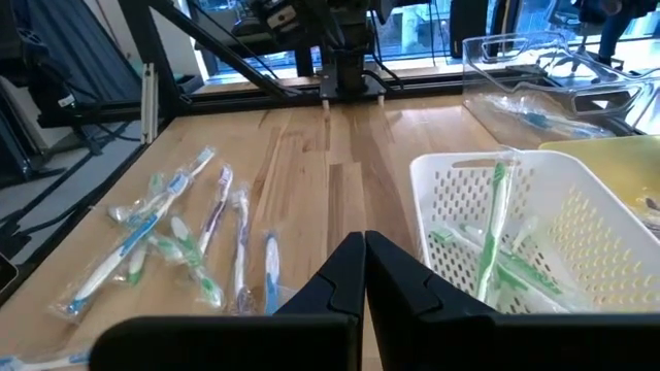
Is the point at (248, 306) more in the foreground than the point at (635, 103)? yes
Is the point at (361, 155) more in the foreground than the point at (550, 68)? yes
Is the point at (10, 111) more in the foreground than the point at (207, 44)? no
At what distance from the camera does the point at (608, 109) appear? 47 cm
What distance is there between the point at (207, 44) and the point at (550, 68)? 65 cm
How far is the point at (608, 109) away from the point at (10, 111)? 302 cm
